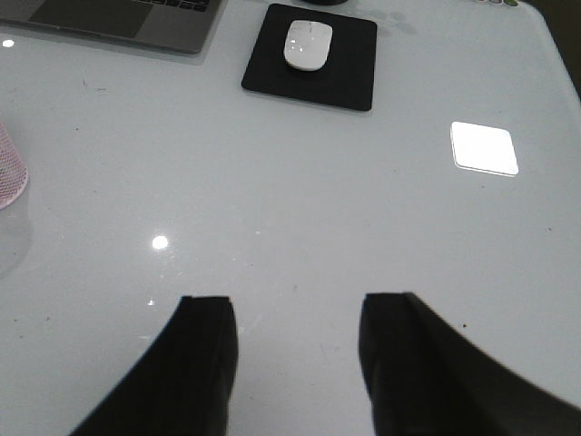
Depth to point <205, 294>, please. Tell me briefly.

Somewhere near 385 millimetres.

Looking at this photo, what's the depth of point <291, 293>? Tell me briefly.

392 millimetres from the camera.

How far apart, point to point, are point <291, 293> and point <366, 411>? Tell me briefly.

Straight line: 110 millimetres.

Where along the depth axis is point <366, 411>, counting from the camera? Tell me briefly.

That's 340 millimetres.

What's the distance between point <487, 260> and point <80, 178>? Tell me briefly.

About 406 millimetres, straight-line.

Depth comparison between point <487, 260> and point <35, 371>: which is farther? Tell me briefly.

It's point <487, 260>.

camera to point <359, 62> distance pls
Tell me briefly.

608 millimetres or so.

